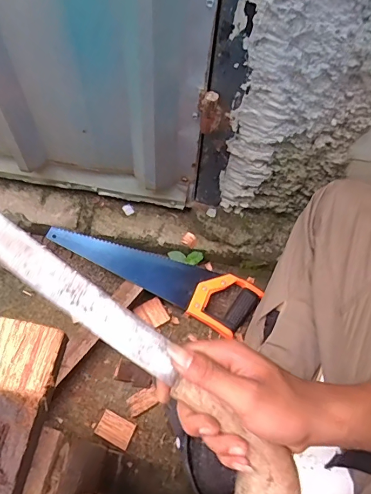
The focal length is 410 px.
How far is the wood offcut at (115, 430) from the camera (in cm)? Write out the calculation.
Edge pixels: (98, 420), (131, 439)
Real size ≈ 6.5 cm
Size in pixels = √((131 − 98)² + (439 − 420)²) = 38 px
Distance = focal length × real size / size in pixels = 410 × 6.5 / 38 = 70.1 cm
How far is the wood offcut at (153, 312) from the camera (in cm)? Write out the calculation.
Edge pixels: (135, 314), (160, 300)
Real size ≈ 5.7 cm
Size in pixels = √((160 − 135)² + (314 − 300)²) = 29 px
Distance = focal length × real size / size in pixels = 410 × 5.7 / 29 = 80.6 cm
